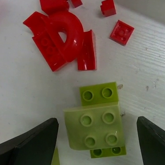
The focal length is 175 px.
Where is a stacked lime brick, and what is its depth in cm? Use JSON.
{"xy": [96, 121], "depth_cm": 12.7}
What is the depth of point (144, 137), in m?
0.12
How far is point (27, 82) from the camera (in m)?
0.17
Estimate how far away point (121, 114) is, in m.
0.16
